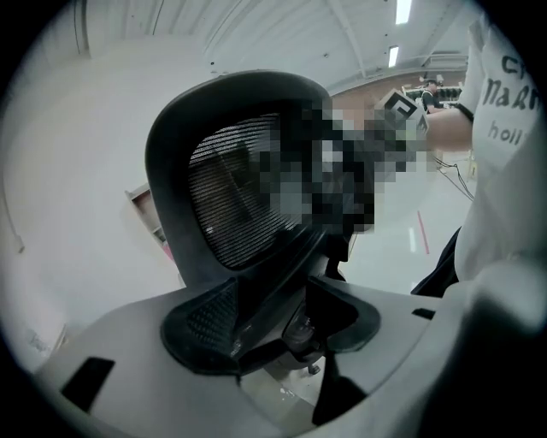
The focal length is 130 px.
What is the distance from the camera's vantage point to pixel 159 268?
660 mm
